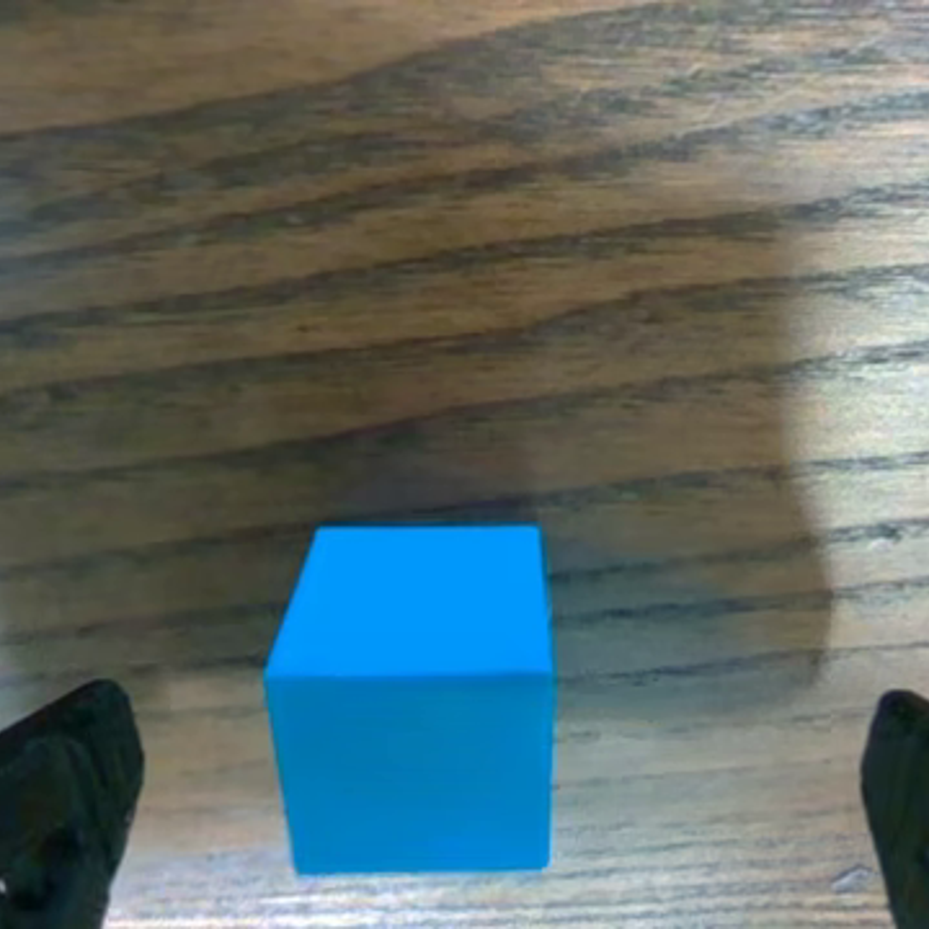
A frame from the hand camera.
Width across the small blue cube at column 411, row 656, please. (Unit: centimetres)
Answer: 2.6 centimetres
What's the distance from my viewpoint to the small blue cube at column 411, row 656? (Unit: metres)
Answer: 0.077 metres
